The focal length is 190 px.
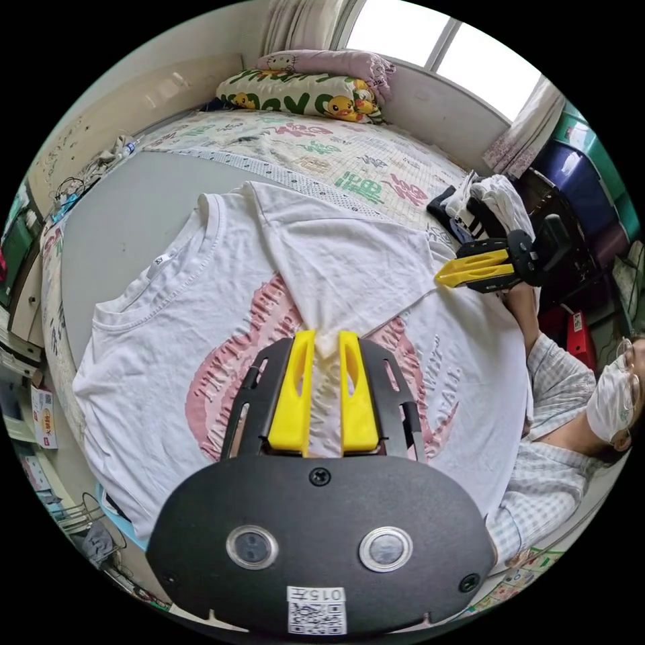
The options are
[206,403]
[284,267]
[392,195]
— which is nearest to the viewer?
[206,403]

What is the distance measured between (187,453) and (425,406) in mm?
424

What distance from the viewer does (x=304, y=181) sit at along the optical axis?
1.543 feet

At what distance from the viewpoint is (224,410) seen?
0.25 metres

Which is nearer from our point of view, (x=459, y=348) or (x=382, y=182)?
(x=459, y=348)

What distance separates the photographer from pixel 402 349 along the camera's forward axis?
33.0 cm

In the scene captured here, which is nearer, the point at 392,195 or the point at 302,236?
the point at 302,236

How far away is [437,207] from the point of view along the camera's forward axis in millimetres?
546

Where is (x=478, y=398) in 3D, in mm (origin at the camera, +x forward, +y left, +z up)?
(329, -348, -160)

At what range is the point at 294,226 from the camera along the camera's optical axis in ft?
1.27

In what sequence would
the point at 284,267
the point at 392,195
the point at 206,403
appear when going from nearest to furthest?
the point at 206,403, the point at 284,267, the point at 392,195

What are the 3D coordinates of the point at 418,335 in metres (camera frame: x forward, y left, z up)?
(0.344, -0.183, -0.014)

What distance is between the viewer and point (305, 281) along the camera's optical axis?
13.61 inches

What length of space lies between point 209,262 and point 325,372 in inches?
12.44

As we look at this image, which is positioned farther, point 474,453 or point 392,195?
point 392,195

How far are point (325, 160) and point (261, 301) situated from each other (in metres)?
0.66

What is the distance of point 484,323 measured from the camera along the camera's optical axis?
39.5 cm

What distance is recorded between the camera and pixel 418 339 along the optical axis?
0.34 metres

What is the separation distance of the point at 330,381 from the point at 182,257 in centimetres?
39.9

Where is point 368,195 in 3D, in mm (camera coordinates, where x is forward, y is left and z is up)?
(506, -137, 423)

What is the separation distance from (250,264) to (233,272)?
3.7 centimetres

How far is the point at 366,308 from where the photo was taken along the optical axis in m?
0.34

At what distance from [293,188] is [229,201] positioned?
0.18 metres
